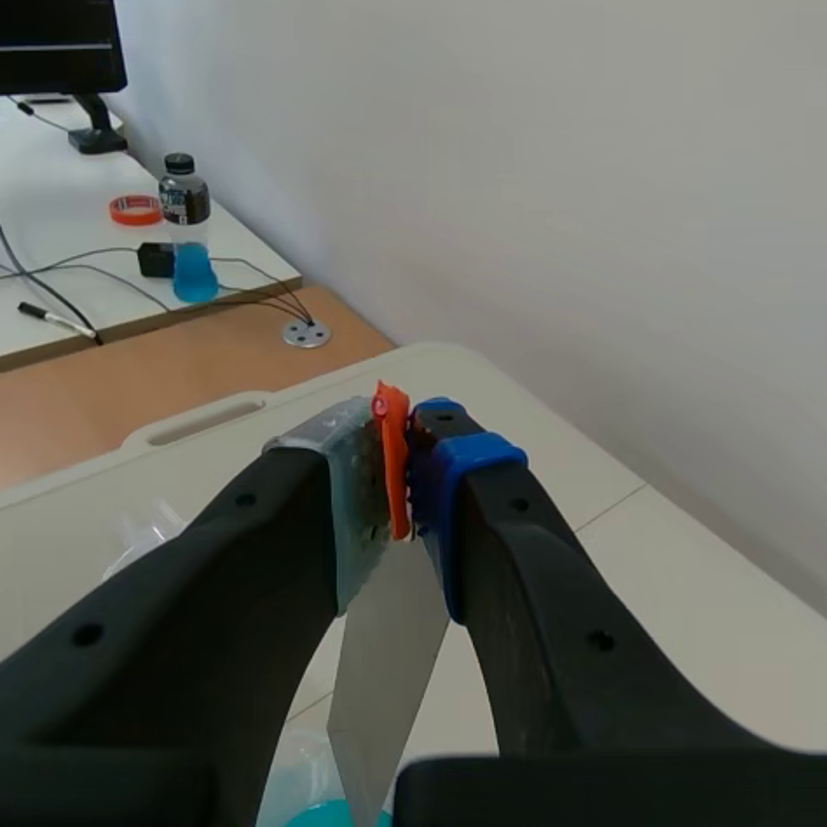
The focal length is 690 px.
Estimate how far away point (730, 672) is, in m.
0.463
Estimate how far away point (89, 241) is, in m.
1.171
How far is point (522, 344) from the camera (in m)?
0.861
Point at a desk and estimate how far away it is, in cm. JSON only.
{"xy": [60, 327], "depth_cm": 98.2}
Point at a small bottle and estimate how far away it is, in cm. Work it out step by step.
Position in the image: (189, 250)
Endpoints: (179, 155), (197, 302)
Span in the image = √((197 - 179)² + (302 - 155)²) = 148 px
Real span ≈ 22.7 cm
Depth = focal length · real span / span in the image = 690 · 22.7 / 148 = 105.8 cm
